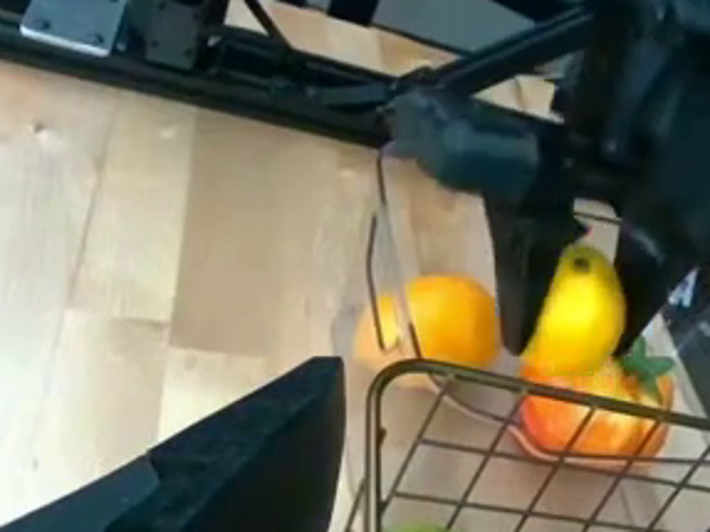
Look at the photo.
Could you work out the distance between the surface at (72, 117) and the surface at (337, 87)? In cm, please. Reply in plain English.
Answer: Approximately 17.1 centimeters.
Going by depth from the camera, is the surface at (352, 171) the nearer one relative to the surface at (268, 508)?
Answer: no
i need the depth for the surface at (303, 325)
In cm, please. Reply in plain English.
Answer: Around 42.4 centimeters.
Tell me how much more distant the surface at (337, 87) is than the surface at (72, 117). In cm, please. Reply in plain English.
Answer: That's about 8.0 centimeters.
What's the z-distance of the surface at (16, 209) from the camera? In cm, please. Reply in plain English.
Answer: I'd estimate 42.0 centimeters.
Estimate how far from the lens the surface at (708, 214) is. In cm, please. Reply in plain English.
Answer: Roughly 26.5 centimeters.
